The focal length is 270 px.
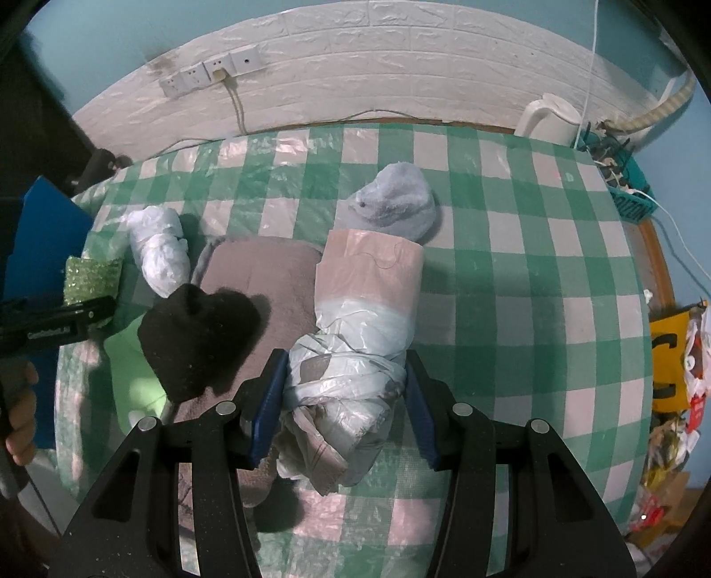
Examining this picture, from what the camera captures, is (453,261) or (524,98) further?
(524,98)

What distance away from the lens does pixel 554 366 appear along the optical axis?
0.148m

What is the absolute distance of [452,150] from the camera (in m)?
0.203

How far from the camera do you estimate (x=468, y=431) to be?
0.064m

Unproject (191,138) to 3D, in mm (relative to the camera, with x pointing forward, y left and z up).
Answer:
(755, 538, 530)

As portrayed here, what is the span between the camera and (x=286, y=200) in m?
0.212

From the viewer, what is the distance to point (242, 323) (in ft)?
0.443

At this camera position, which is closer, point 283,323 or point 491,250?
point 283,323

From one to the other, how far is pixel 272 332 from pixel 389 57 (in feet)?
2.390

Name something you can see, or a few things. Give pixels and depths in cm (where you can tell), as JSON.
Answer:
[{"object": "white kettle", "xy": [549, 118], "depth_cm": 42.7}, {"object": "black fuzzy cloth", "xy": [195, 337], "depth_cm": 11.4}, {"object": "grey-brown towel", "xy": [262, 284], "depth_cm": 16.8}, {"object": "teal basket", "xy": [626, 186]}, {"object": "grey-blue plush", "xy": [390, 204], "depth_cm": 15.0}]

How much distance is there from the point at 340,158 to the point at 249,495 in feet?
0.804

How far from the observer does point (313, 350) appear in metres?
0.106

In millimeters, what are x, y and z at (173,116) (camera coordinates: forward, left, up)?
(652, 572, 574)

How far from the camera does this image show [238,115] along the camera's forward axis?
69.2 cm

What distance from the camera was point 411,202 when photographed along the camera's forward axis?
15.6 cm

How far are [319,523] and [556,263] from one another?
10.05 inches

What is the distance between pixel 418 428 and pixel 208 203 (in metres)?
0.238

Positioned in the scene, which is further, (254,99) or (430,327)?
(254,99)
